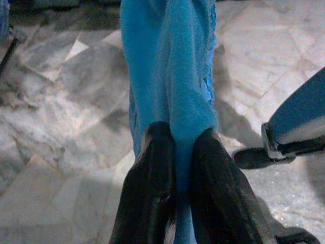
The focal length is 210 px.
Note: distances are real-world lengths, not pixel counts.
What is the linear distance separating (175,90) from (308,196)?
72.1cm

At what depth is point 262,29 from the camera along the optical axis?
2.911ft

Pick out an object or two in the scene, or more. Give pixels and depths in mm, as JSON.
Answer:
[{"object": "cloth", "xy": [170, 76], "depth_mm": 87}]

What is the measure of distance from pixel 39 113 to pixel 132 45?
0.985 metres

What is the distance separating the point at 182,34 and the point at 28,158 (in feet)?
3.273

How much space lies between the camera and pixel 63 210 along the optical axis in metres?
0.762

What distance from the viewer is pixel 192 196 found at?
6.9 centimetres

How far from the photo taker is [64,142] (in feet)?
2.825

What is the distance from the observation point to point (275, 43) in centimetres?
85.2

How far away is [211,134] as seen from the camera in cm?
7.3

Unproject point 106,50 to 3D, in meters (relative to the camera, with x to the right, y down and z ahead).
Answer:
(-0.286, -0.343, 1.002)

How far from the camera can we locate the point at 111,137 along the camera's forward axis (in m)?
0.825

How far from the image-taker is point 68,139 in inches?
33.98

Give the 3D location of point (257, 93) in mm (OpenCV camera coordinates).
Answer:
(353, -105, 781)

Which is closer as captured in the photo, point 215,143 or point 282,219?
point 215,143

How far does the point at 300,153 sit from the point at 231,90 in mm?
448

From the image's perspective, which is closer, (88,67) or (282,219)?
(282,219)

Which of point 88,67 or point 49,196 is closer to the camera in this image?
point 49,196
